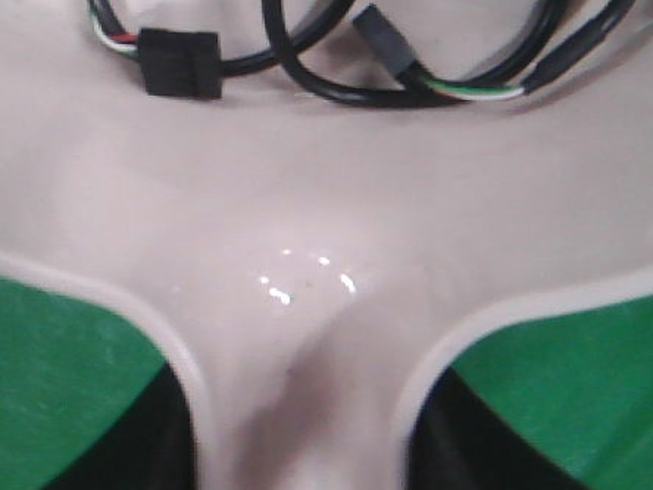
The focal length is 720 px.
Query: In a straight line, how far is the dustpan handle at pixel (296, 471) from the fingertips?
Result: 2.5 cm
